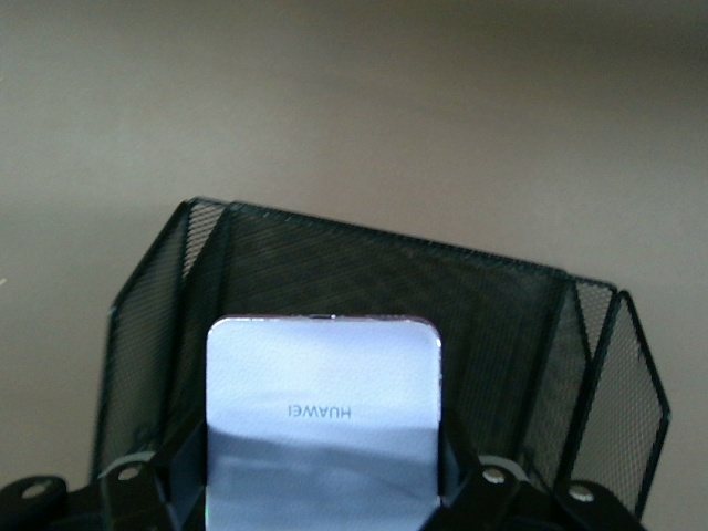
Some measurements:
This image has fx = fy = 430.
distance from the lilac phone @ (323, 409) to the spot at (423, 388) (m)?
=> 0.03 metres.
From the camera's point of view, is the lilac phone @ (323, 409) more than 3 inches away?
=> Yes.
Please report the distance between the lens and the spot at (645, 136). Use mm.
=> 292 millimetres.
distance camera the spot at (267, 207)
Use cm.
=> 30 centimetres.
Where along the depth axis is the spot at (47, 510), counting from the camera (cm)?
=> 10 centimetres.
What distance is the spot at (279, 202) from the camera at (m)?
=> 0.30 metres.
